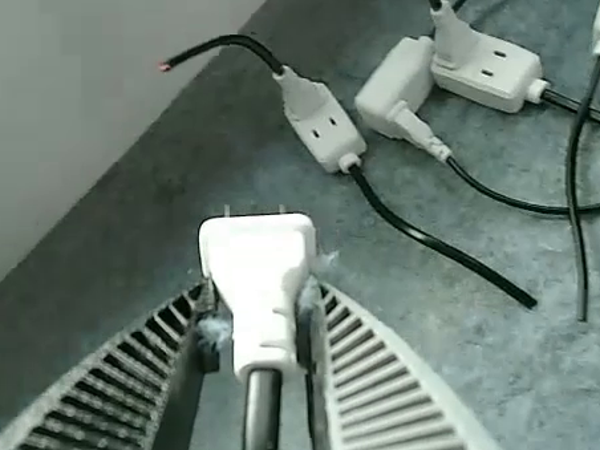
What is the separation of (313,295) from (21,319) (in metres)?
0.35

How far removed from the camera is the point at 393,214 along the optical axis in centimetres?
30.2

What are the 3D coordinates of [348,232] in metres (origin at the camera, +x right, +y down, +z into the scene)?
(0.026, 0.004, 0.331)

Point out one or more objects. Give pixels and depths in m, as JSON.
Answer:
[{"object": "plug", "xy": [254, 278], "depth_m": 0.122}]

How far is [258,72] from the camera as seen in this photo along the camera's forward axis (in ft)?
1.32

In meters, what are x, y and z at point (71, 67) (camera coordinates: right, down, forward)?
(-0.149, -0.103, 0.378)

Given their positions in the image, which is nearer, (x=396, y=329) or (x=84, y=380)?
(x=84, y=380)

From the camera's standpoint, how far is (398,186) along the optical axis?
33.0 centimetres

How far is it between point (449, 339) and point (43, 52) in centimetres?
29.0

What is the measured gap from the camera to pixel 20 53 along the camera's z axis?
35.5 centimetres

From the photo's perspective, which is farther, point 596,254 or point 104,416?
point 596,254

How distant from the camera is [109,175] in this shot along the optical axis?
0.43 m

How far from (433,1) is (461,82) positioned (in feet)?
0.16

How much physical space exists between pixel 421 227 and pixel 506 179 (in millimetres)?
47

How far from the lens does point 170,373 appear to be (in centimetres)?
10.0

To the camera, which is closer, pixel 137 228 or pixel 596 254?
pixel 596 254

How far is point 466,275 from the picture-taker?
0.30m

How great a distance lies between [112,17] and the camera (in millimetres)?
372
